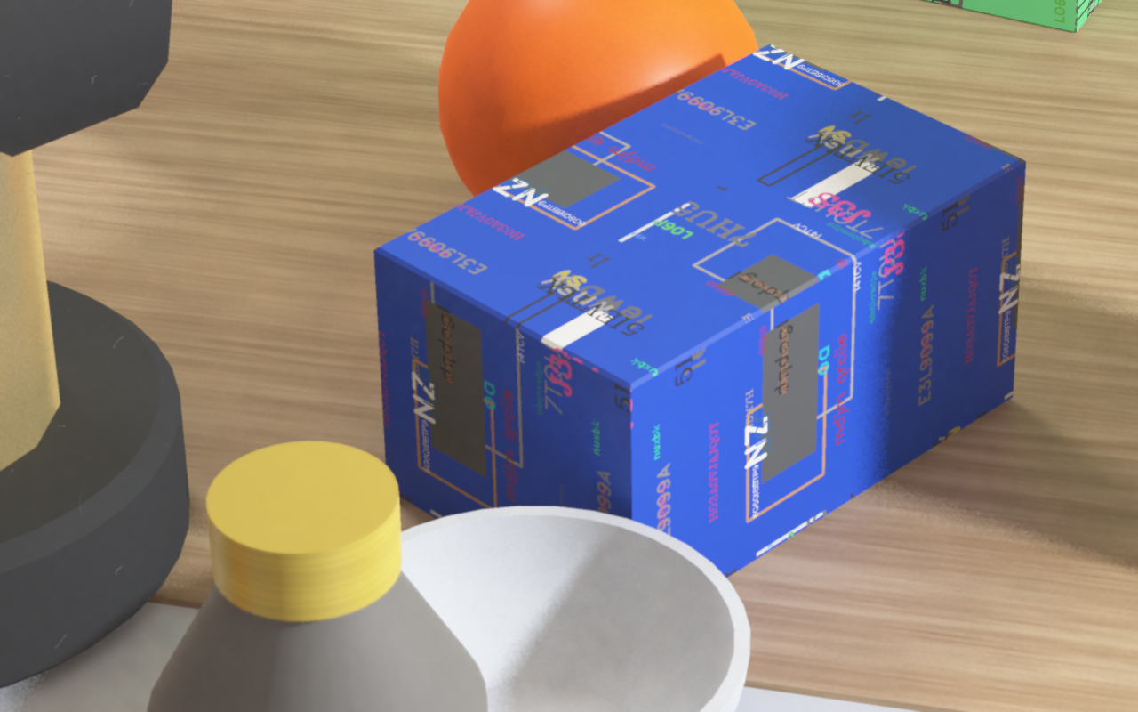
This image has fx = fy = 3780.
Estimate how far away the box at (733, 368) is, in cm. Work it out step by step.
Real size ≈ 9.7 cm
Opposite edges: (608, 127), (813, 522)
Apparent size = √((813 − 608)² + (522 − 127)²) = 445 px
Depth = focal length × real size ÷ apparent size = 3780 × 9.7 ÷ 445 = 82.4 cm
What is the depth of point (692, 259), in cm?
77.9
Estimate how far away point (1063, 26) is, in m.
0.984
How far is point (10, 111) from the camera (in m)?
0.721
